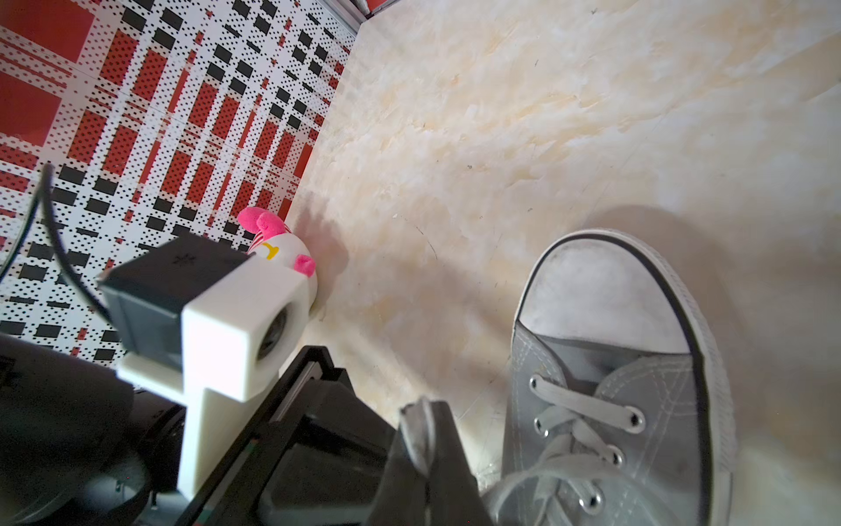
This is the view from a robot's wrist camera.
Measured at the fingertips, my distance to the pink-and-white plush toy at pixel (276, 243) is 0.333m.
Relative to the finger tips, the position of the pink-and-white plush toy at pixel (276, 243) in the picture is higher.
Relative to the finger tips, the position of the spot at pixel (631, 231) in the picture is higher.
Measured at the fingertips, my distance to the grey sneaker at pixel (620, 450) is 0.082m.
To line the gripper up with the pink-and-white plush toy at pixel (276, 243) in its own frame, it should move 0.185m to the left and 0.060m down.
